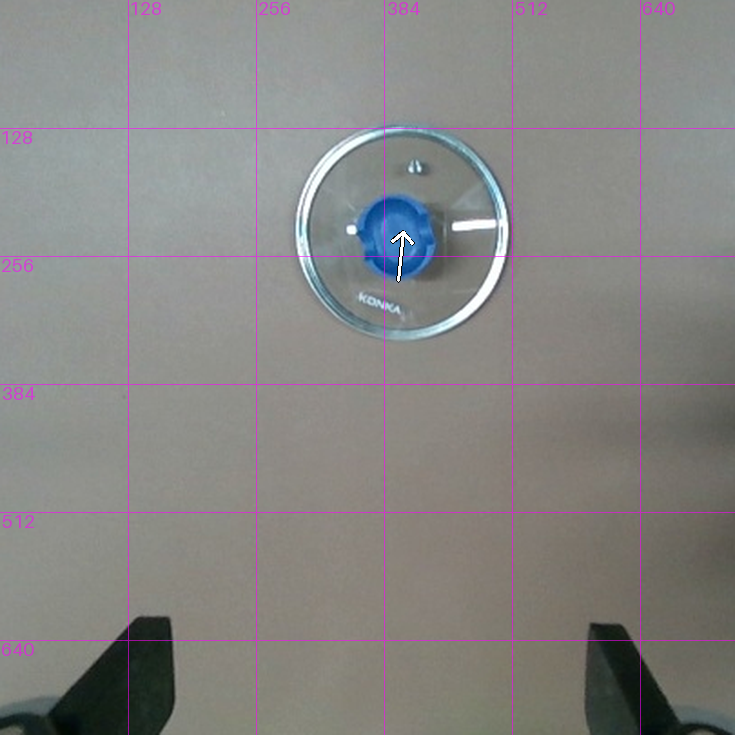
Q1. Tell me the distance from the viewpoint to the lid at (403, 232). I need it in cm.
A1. 52.5 centimetres

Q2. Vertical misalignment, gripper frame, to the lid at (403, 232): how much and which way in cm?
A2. Up 15.3 centimetres

